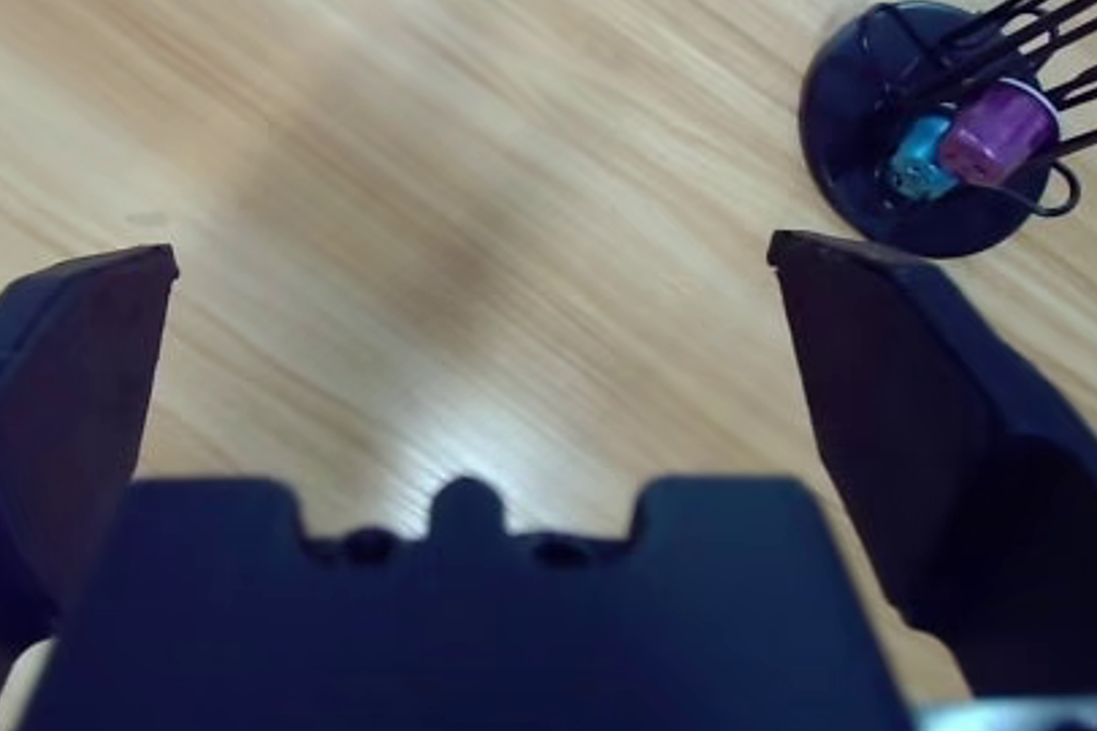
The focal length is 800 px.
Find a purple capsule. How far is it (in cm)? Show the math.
Position in the image: (1011, 123)
Endpoints: (972, 104), (1021, 166)
Size in pixels = √((1021 - 972)² + (166 - 104)²) = 79 px
Actual size ≈ 2.6 cm
Depth = focal length · actual size / size in pixels = 800 · 2.6 / 79 = 26.3 cm
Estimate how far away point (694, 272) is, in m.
0.329
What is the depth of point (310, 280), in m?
0.309
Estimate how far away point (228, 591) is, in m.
0.052
